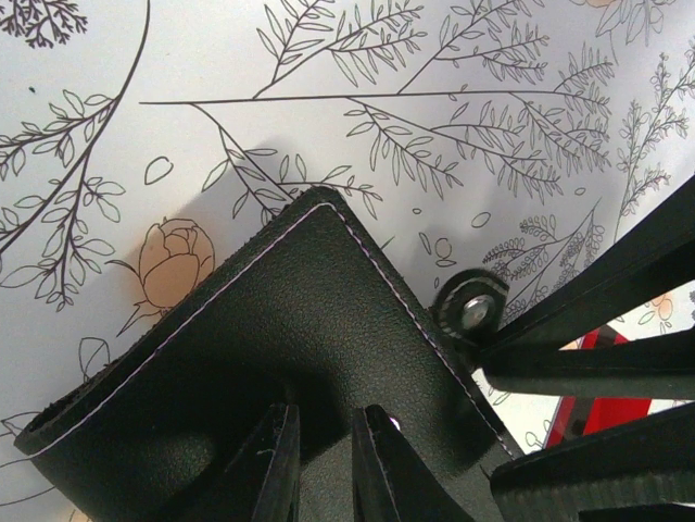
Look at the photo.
end effector tip to the black card holder at (304, 331) distance - 2 centimetres
